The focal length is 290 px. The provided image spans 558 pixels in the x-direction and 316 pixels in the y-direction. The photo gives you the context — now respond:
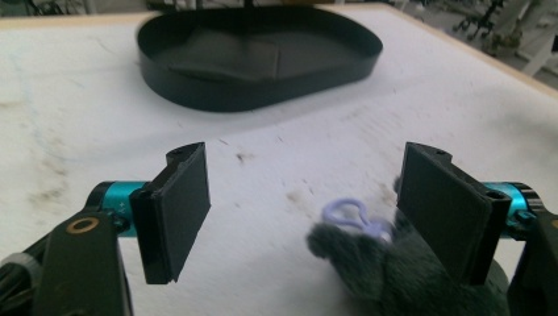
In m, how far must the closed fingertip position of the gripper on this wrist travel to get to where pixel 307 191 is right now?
0.10

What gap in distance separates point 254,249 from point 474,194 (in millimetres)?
123

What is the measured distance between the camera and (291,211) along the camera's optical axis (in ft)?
0.63

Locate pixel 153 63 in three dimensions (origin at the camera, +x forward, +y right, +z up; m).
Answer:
(0.234, -0.104, 0.078)

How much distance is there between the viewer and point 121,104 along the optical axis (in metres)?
0.23

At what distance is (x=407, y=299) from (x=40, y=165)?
22.8 cm

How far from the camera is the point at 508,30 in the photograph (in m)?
2.57

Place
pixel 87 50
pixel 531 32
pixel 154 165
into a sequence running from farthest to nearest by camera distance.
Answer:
pixel 531 32, pixel 87 50, pixel 154 165

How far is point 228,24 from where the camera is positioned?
1.146 feet

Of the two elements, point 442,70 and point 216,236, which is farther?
point 442,70

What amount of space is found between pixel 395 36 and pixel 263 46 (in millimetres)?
263

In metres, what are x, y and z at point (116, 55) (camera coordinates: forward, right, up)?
(0.282, -0.162, 0.101)

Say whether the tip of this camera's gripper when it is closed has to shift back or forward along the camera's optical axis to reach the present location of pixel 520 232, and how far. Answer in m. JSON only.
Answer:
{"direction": "back", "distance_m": 0.042}

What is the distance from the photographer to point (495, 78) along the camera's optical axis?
1.446 ft

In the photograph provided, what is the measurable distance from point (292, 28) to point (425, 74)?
0.20 m

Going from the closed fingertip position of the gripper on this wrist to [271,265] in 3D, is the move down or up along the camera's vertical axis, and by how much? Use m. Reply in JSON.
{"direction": "down", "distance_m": 0.054}

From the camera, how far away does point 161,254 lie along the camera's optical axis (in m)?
0.07

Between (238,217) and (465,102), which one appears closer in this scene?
(238,217)

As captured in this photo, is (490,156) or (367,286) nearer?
(367,286)

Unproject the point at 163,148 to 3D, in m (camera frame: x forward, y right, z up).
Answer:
(0.209, -0.085, 0.007)

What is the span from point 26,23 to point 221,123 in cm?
24.4

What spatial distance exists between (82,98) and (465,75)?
0.48 meters

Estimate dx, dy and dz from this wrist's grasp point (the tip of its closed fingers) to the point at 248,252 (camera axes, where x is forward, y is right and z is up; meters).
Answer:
(0.052, -0.028, -0.047)

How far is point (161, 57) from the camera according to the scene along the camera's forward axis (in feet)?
0.95

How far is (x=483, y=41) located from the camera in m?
2.73

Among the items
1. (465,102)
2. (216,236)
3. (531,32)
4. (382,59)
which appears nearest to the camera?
(216,236)

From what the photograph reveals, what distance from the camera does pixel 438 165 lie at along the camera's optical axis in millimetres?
86
